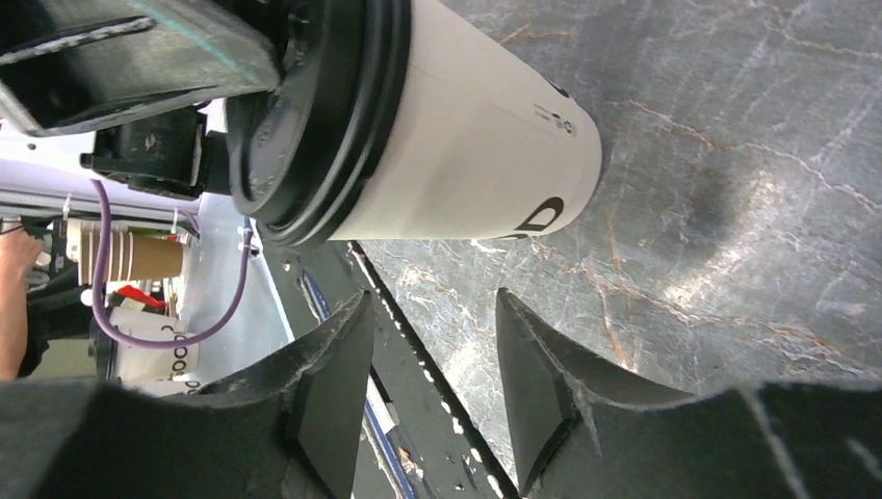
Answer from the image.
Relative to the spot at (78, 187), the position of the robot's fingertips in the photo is lower.
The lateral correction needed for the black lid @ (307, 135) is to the left.
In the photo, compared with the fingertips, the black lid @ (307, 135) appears higher.
